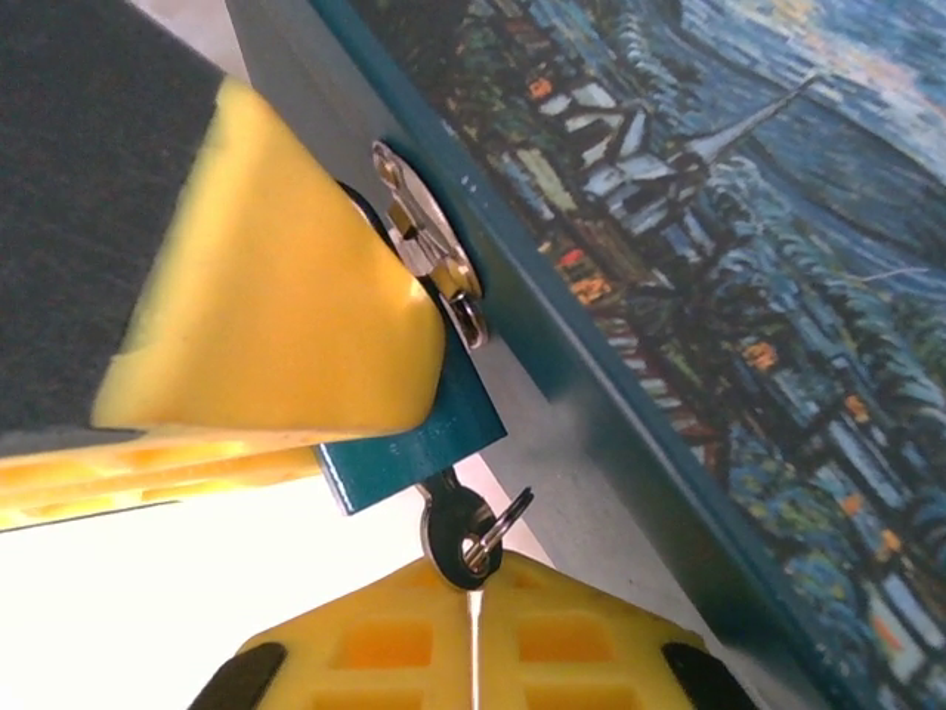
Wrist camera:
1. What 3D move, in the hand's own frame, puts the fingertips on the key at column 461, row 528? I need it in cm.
0 to the left / 2 up / 1 back
